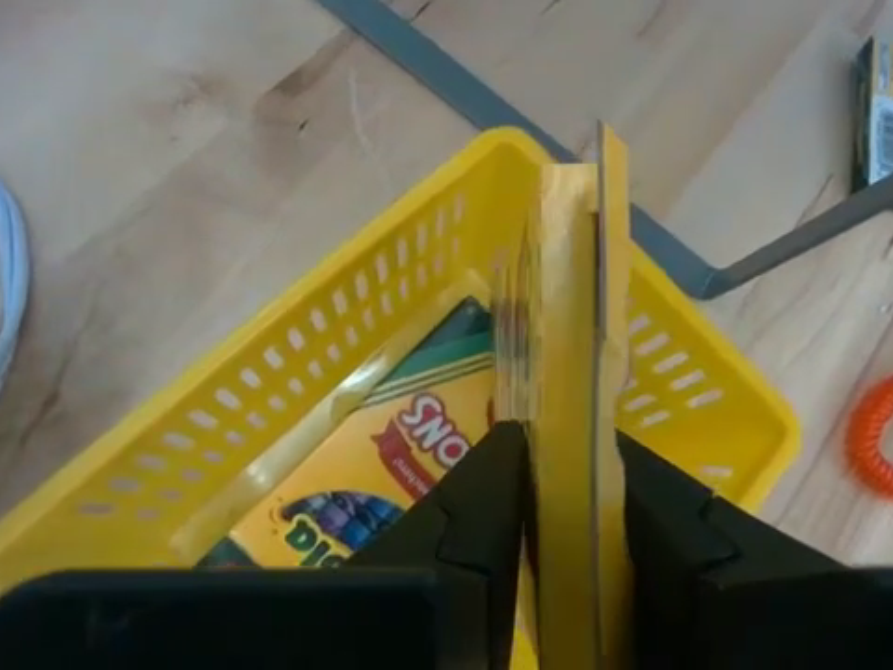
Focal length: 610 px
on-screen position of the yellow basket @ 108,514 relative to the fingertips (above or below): below
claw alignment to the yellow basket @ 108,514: 9.7 cm left, 2.7 cm down
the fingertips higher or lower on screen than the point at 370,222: lower
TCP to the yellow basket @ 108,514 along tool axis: 1.5 cm
